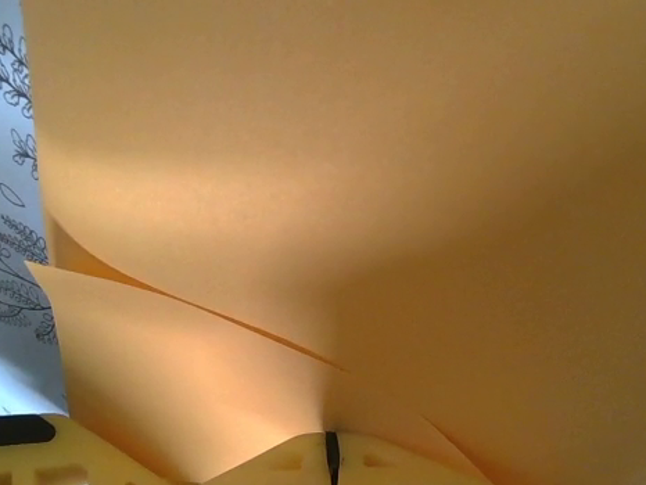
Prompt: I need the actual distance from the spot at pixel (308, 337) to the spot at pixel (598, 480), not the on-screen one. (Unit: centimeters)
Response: 4.5 centimetres.

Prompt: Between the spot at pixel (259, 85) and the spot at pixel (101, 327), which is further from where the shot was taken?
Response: The spot at pixel (101, 327).

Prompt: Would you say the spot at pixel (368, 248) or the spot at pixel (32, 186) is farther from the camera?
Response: The spot at pixel (32, 186).

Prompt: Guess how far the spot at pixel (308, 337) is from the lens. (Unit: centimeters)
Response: 8.5 centimetres.

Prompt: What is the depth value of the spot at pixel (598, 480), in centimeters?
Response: 7.0 centimetres.

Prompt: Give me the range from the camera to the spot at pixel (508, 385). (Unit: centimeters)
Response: 7.0 centimetres.

